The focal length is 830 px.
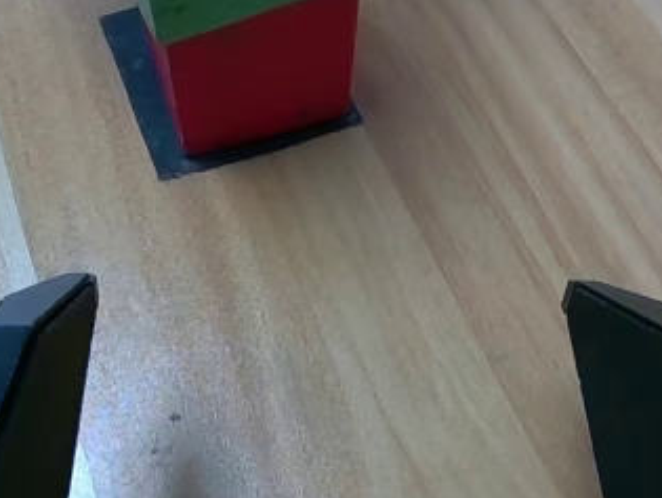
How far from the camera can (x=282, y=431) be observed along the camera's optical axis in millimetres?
161

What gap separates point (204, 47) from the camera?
0.540 ft

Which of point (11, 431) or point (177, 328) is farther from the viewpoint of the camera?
point (177, 328)

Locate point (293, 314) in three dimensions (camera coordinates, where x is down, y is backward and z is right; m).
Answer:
(0.014, -0.173, -0.008)

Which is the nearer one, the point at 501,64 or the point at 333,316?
the point at 333,316

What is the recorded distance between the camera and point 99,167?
0.622 ft

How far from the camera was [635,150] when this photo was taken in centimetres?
19.7

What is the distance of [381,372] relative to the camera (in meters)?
0.168

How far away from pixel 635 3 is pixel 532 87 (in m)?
0.041

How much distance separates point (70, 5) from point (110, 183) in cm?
5.9

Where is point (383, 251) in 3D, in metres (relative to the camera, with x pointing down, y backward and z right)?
(0.001, -0.182, 0.011)

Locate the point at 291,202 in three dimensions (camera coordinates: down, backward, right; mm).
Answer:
(-10, -187, -9)

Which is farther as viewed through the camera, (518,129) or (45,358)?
(518,129)

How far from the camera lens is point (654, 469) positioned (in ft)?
0.337

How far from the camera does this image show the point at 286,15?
0.165 metres

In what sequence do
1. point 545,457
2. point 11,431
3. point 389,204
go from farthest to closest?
point 389,204 > point 545,457 > point 11,431

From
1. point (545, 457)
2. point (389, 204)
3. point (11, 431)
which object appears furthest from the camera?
point (389, 204)

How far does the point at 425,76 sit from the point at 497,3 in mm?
32

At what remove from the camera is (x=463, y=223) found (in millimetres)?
186

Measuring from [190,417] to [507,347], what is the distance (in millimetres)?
66

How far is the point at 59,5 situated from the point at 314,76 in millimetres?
79

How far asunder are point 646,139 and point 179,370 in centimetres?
11.9

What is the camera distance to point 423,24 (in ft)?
0.706
